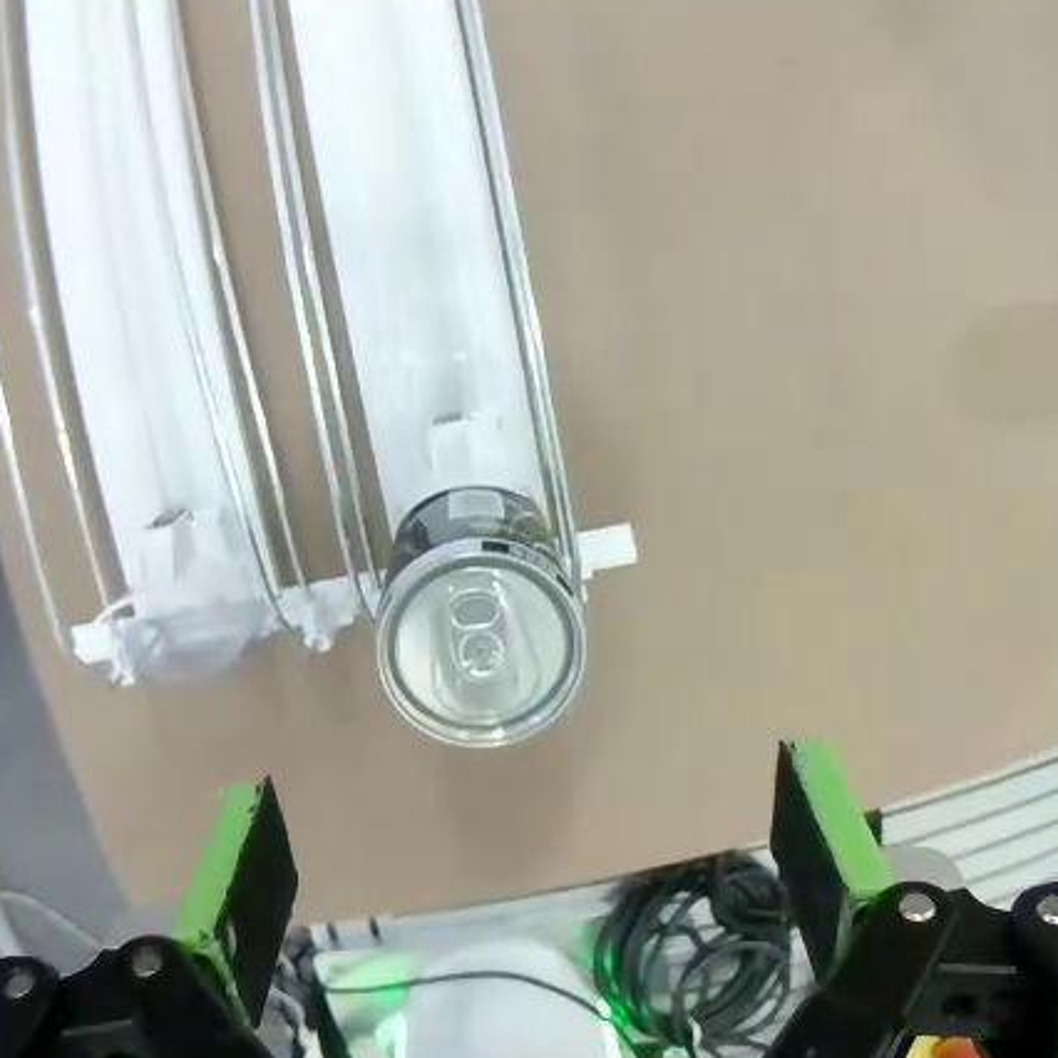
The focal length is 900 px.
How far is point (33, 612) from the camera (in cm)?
37.2
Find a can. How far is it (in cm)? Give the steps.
Location: (480, 614)
Opposite edges: (378, 617), (582, 617)
Span in pixels = 582 − 378 = 204 px
True span ≈ 5.2 cm
Distance = focal length × true span / span in pixels = 900 × 5.2 / 204 = 22.9 cm
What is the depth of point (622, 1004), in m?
0.539
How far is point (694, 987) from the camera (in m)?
0.559
